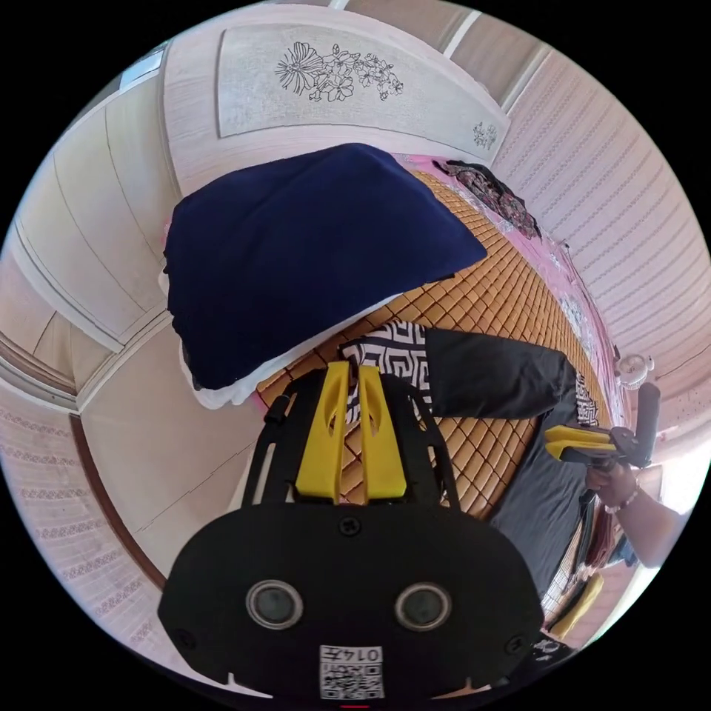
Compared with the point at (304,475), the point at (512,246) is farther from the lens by 44.5 cm.
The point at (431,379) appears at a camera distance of 24.9 cm.
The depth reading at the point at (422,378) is 24.5 cm.
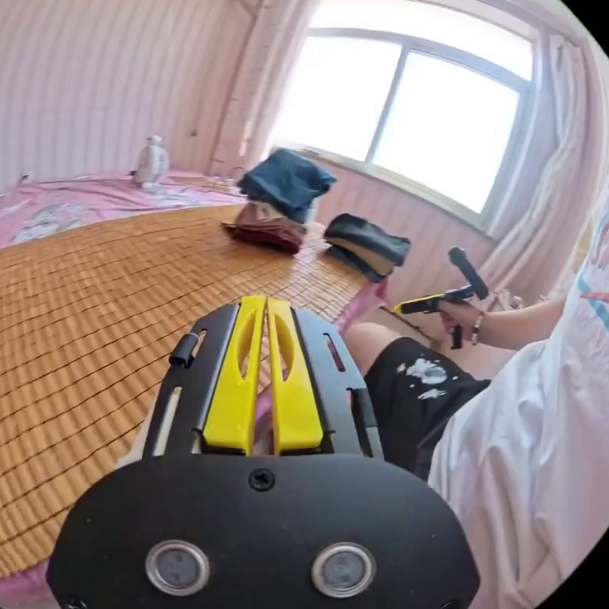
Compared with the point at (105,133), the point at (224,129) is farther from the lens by 76.2 cm.
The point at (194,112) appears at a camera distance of 141.6 cm.
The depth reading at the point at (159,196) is 92.1 cm.
